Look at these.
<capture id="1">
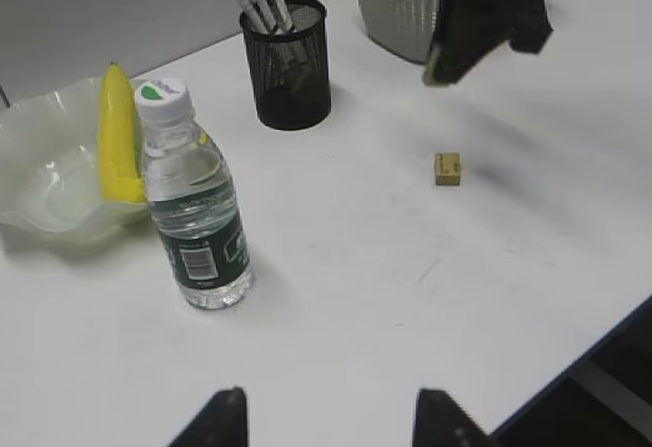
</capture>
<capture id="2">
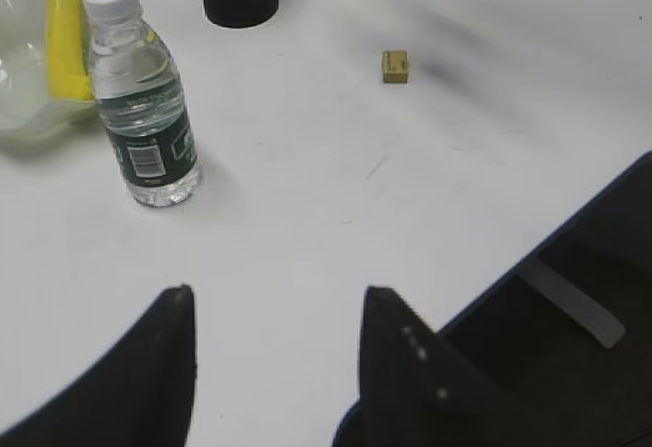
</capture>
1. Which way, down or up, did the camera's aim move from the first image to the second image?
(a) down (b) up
(a) down
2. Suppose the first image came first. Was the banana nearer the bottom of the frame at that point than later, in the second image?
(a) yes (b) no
(a) yes
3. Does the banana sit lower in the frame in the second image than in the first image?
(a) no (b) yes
(a) no
